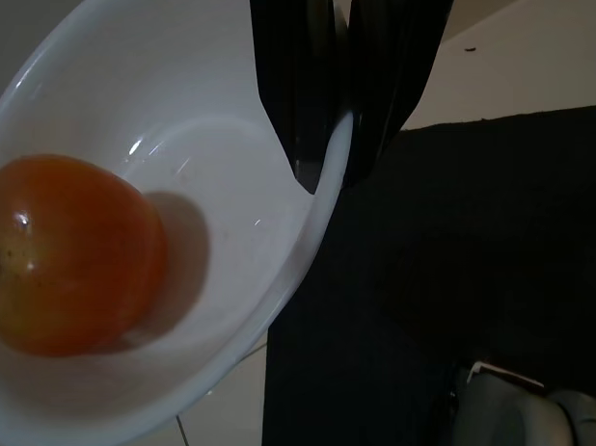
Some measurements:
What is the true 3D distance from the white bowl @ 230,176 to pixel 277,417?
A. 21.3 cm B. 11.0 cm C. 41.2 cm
C
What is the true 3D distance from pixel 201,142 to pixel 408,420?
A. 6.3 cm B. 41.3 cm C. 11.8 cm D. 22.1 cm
B
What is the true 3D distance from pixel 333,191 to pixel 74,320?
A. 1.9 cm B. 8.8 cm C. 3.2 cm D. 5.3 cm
B
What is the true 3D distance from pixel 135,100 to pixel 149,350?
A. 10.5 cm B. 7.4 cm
A
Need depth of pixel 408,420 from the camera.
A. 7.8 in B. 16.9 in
B
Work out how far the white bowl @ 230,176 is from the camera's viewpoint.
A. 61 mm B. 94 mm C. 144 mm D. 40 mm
C
